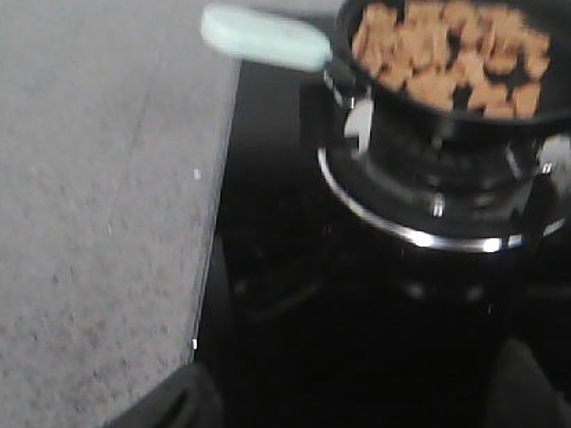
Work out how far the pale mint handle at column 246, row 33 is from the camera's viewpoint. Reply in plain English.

The estimated depth of the pale mint handle at column 246, row 33 from the camera is 31.4 centimeters.

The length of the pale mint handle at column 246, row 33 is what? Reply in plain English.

The object referred to as the pale mint handle at column 246, row 33 is roughly 6.3 centimeters long.

